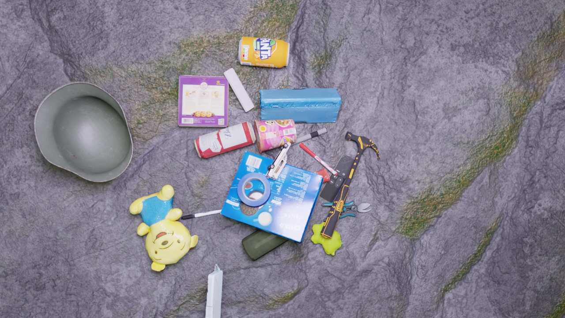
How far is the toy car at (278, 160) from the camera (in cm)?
111.7
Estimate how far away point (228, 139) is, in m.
1.132
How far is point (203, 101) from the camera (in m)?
1.158
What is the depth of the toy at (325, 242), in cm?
119.2
